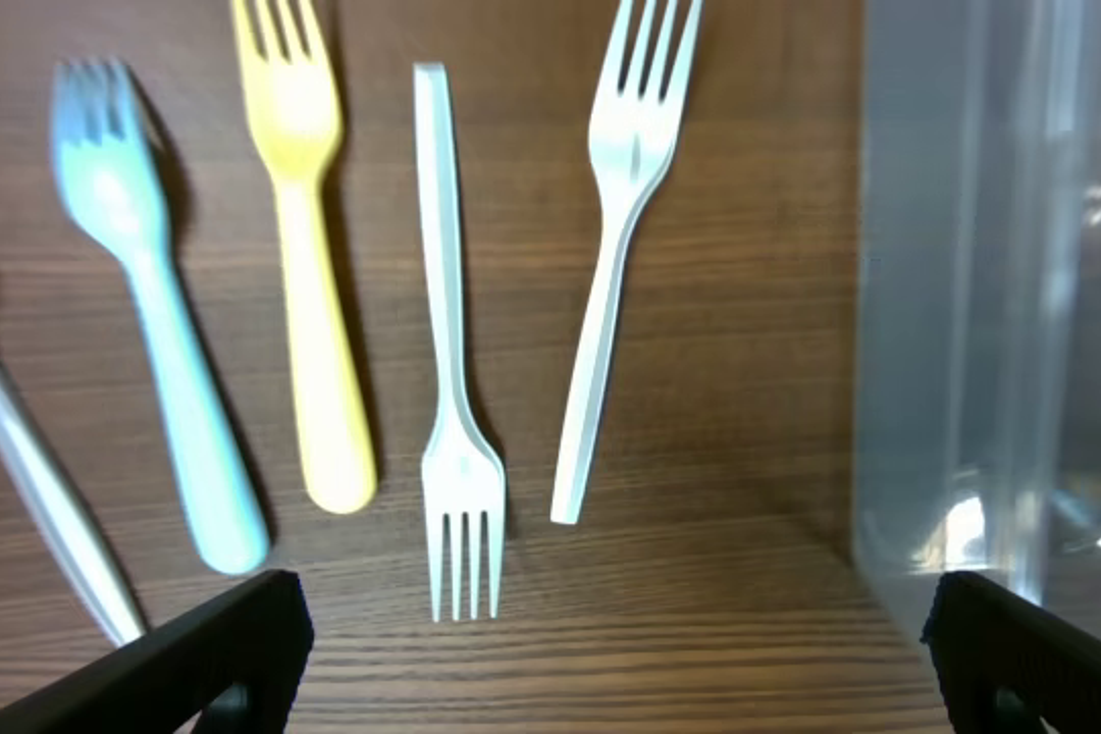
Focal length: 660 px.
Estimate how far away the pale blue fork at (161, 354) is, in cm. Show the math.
Real size ≈ 15.9 cm
Opposite edges: (74, 64), (227, 572)
Apparent size = √((227 − 74)² + (572 − 64)²) = 531 px
Distance from the camera = focal length × real size ÷ apparent size = 660 × 15.9 ÷ 531 = 19.8 cm
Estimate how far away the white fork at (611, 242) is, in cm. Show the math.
Real size ≈ 14.4 cm
Opposite edges: (555, 521), (643, 85)
Apparent size = √((643 − 555)² + (521 − 85)²) = 445 px
Distance from the camera = focal length × real size ÷ apparent size = 660 × 14.4 ÷ 445 = 21.4 cm
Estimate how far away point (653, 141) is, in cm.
20.1
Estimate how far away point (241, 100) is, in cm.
19.3
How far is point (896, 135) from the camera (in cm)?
21.0
